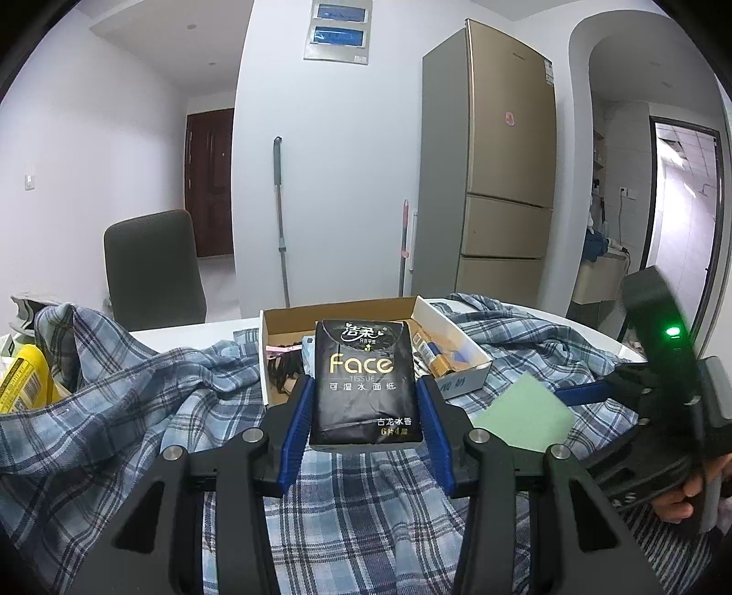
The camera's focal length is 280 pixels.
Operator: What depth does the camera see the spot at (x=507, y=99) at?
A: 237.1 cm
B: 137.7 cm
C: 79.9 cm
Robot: C
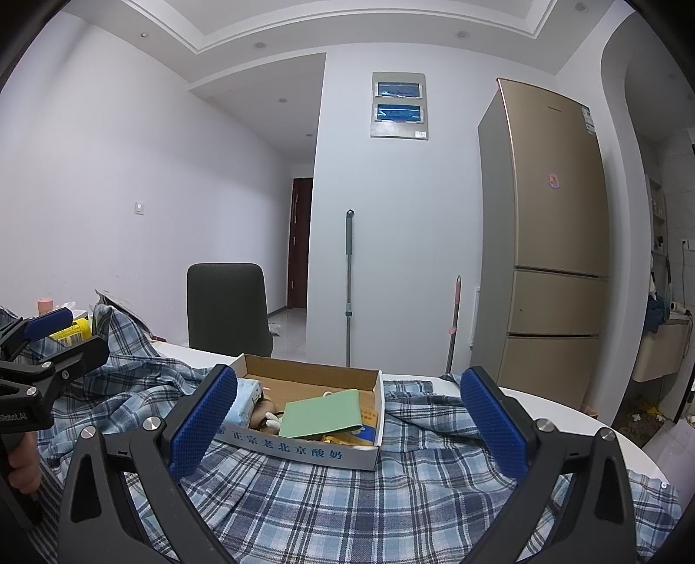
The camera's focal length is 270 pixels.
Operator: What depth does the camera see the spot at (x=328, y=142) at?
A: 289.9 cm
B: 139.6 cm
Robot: B
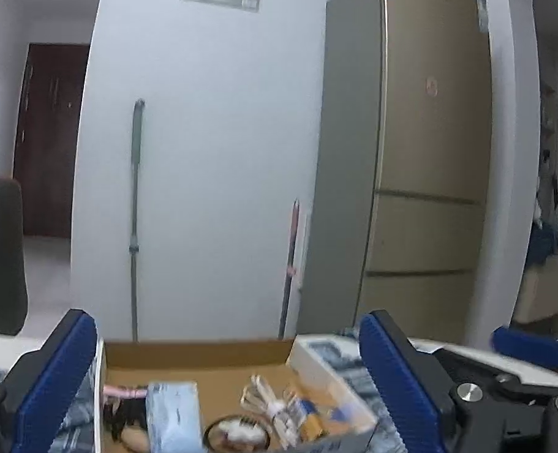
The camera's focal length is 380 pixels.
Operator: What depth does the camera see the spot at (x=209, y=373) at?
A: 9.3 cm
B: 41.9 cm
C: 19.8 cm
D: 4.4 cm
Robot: B
